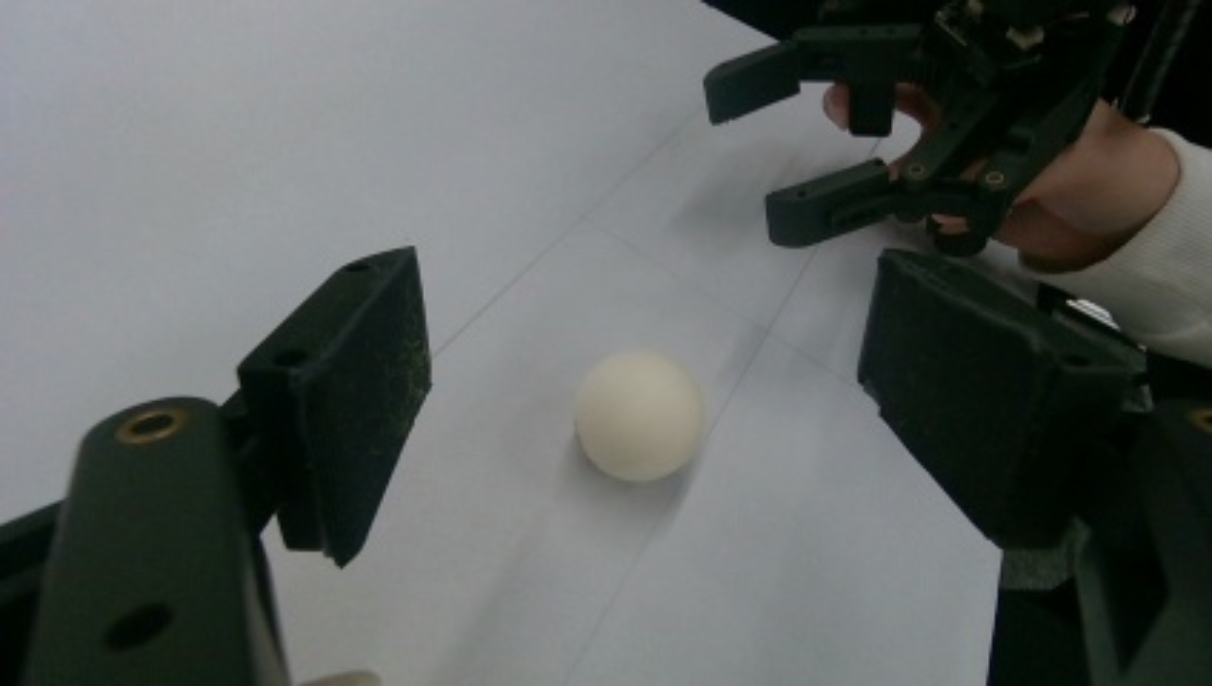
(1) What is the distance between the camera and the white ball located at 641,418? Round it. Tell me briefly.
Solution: 7 inches, roughly.
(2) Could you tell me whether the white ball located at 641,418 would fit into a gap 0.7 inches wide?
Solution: No
